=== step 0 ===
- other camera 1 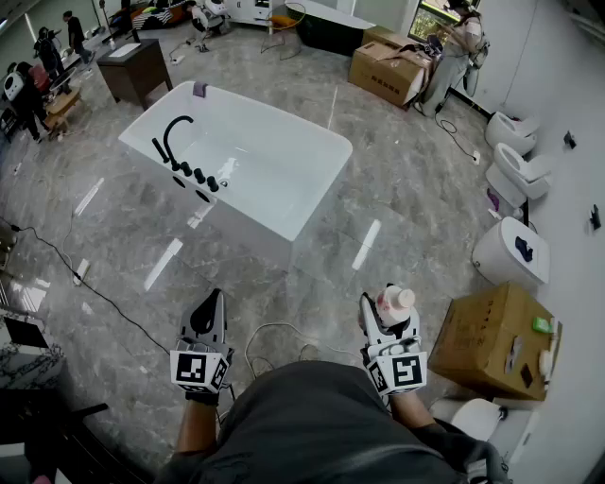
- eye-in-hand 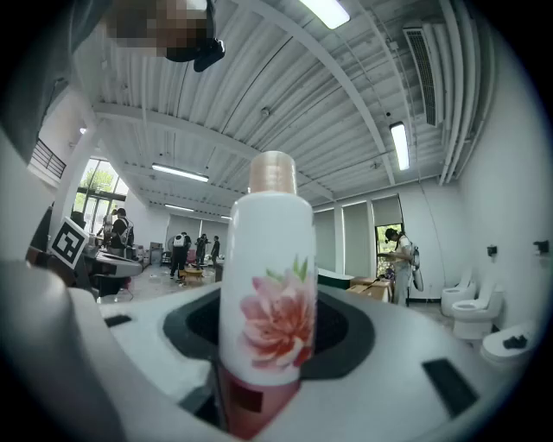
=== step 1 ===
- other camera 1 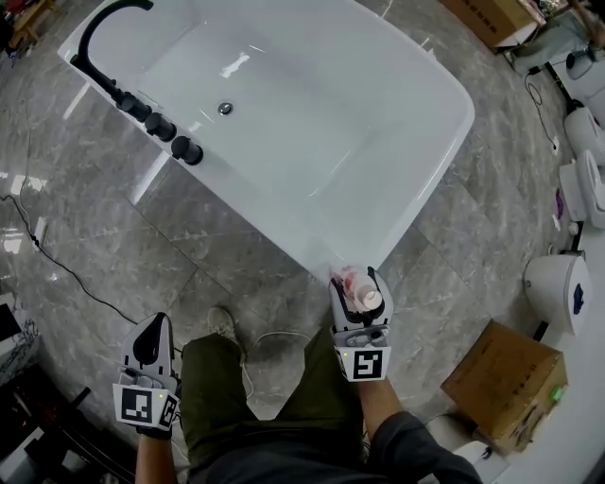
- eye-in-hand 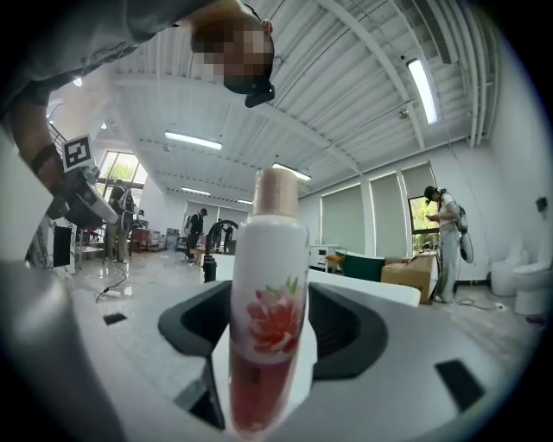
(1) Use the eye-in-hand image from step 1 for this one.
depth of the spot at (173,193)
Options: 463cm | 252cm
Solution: 463cm
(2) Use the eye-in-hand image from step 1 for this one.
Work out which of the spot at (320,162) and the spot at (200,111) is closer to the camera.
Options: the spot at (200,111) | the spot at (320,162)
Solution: the spot at (200,111)
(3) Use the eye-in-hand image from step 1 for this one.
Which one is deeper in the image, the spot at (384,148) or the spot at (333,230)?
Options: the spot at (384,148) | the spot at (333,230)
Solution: the spot at (333,230)
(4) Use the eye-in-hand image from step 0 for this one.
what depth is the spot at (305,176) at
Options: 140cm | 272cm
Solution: 272cm
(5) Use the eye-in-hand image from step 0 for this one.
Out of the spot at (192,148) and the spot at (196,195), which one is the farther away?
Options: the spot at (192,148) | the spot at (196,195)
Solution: the spot at (196,195)
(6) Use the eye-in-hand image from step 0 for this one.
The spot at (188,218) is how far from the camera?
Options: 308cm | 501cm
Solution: 501cm
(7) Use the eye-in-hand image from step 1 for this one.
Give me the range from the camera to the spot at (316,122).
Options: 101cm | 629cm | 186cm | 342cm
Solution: 186cm
